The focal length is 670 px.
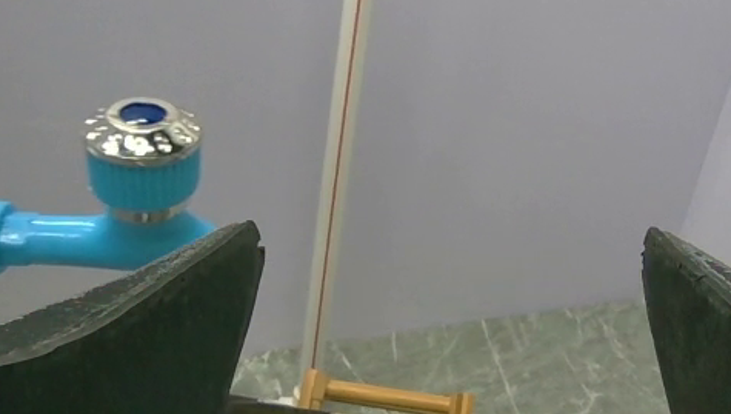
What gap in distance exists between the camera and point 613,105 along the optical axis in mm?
938

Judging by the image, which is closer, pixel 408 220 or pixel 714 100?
pixel 408 220

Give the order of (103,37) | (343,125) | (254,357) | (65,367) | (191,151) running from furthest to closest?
(254,357), (103,37), (343,125), (191,151), (65,367)

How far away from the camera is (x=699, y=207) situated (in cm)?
106.8

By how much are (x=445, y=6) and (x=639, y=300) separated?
66.7 centimetres

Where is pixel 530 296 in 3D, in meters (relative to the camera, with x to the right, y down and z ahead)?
(0.267, 0.144, 1.056)

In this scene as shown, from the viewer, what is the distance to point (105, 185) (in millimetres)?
246

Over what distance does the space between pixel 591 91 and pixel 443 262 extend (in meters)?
0.328

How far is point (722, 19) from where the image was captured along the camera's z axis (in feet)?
3.059

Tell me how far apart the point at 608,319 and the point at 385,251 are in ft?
1.395

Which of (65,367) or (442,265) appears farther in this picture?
(442,265)

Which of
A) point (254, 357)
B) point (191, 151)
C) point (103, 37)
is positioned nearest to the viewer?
point (191, 151)

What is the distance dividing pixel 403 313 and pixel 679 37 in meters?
0.580

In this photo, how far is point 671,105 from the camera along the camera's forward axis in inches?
38.36

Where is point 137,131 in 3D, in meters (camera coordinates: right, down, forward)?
(-0.076, -0.026, 0.241)

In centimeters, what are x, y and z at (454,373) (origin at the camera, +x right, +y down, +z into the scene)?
(12.5, 22.7, 91.8)

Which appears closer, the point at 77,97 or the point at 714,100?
the point at 77,97

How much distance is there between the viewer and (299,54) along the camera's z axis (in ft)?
2.522

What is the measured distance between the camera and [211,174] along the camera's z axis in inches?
31.63

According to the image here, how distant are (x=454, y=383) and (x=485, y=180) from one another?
279mm

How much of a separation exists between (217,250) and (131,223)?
140mm

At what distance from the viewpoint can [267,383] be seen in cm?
86.8

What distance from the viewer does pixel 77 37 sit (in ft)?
2.288
